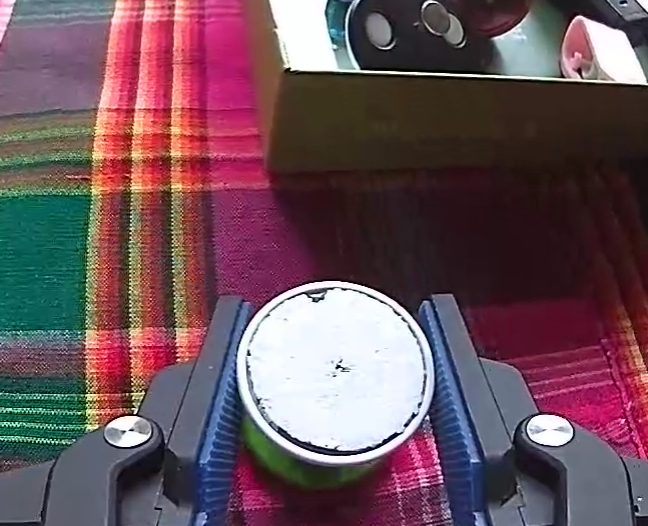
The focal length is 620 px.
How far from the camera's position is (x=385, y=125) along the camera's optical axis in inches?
5.83

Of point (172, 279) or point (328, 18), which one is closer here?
point (172, 279)

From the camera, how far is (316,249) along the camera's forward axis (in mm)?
152

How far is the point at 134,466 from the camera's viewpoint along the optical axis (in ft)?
0.26

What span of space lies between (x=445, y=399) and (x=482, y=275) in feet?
0.22

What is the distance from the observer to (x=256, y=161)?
0.16 meters

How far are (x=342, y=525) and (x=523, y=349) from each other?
0.06 meters

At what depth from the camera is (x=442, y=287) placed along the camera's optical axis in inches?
6.04

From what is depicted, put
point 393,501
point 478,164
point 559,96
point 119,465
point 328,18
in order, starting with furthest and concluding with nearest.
point 328,18, point 478,164, point 559,96, point 393,501, point 119,465

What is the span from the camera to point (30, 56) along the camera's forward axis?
167 millimetres

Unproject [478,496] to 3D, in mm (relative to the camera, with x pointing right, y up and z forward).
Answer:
(20, -32, 77)

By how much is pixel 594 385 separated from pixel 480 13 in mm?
125

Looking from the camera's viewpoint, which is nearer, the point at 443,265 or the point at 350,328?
the point at 350,328

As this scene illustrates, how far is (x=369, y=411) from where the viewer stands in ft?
0.33

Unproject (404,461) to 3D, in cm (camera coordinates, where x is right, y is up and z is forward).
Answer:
(1.7, -4.4, 13.0)

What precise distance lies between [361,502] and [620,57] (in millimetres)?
153

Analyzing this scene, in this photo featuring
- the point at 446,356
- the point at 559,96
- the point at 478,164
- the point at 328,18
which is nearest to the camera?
the point at 446,356

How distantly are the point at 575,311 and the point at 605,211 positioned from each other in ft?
0.13

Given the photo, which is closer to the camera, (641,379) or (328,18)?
(641,379)

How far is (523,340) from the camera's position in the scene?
0.15 metres

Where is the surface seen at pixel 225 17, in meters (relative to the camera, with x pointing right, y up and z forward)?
(-0.032, 0.079, 0.188)

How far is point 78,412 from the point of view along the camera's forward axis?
123mm

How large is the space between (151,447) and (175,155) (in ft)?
0.31
